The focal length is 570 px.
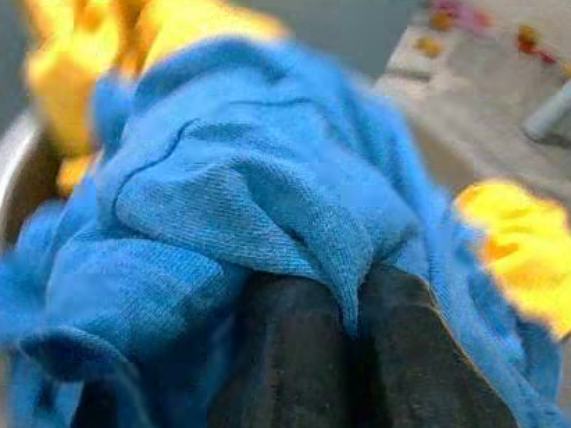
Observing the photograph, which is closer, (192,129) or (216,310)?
(216,310)

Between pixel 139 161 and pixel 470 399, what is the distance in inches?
3.04

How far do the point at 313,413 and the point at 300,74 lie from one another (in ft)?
0.359

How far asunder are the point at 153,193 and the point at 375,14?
16.38 inches

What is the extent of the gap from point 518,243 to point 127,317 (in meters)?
0.323

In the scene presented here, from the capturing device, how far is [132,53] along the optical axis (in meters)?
0.278

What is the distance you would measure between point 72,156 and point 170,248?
0.694 feet

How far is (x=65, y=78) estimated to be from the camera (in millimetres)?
268

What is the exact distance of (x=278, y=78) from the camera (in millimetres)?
154

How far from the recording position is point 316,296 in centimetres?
8.0

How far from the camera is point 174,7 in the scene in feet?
0.919

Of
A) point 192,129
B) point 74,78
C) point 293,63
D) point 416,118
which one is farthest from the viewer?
point 416,118

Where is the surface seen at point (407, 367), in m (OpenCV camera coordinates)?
(0.014, 0.018, 0.064)

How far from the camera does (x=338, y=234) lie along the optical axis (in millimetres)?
87

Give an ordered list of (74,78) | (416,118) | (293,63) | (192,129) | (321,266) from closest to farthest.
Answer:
(321,266), (192,129), (293,63), (74,78), (416,118)

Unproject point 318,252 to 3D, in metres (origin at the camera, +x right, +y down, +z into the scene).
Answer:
(0.005, 0.006, 0.086)

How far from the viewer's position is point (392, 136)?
0.157m

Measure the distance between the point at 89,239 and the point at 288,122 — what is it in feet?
0.167

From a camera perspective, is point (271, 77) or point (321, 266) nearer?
point (321, 266)

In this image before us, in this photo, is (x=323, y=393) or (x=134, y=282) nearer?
(x=323, y=393)

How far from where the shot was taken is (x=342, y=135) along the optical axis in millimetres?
142

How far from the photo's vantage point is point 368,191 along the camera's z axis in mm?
111

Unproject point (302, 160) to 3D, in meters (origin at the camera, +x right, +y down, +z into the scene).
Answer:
(0.003, -0.010, 0.104)
